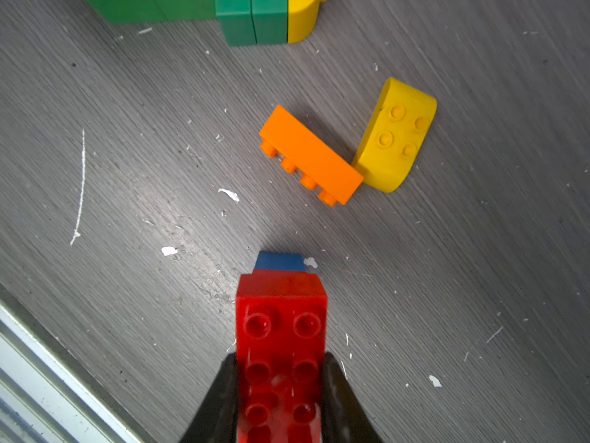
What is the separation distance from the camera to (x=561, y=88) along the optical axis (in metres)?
0.17

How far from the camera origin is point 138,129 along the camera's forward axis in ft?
0.54

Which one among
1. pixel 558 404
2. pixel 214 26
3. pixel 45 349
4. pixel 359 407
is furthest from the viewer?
pixel 558 404

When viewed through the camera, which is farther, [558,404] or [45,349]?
[558,404]

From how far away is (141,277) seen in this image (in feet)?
0.59

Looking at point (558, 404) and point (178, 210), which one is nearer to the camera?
point (178, 210)

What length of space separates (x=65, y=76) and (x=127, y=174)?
0.07 meters

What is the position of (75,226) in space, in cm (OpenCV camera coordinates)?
(-16.0, 0.3, 17.2)

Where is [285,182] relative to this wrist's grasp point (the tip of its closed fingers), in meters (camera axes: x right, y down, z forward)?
(-0.003, -0.077, 0.079)

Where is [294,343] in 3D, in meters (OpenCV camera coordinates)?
(-0.001, 0.038, 0.083)

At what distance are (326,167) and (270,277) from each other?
0.237 ft

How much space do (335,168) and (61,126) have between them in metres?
0.19

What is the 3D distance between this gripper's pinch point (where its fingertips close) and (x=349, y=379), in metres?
0.13

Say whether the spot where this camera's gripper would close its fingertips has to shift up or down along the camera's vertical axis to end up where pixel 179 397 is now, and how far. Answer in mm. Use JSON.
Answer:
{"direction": "down", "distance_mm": 80}

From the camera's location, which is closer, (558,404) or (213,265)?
(213,265)

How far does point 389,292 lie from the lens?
18.7 cm

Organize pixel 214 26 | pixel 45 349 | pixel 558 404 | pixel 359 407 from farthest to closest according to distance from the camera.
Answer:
1. pixel 558 404
2. pixel 45 349
3. pixel 214 26
4. pixel 359 407

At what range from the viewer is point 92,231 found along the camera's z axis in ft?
0.57

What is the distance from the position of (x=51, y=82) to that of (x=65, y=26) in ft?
0.12

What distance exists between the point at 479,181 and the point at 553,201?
0.180ft

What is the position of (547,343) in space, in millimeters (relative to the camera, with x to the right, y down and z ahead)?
(192, 86, 198)

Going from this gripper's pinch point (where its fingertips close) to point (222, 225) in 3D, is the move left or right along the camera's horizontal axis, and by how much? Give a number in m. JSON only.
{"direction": "left", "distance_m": 0.049}

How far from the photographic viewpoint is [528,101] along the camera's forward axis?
0.17 meters

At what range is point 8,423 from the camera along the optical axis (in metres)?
0.19

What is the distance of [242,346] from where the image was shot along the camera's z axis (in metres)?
0.08

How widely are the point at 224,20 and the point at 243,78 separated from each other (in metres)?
0.03

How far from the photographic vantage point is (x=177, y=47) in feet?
0.52
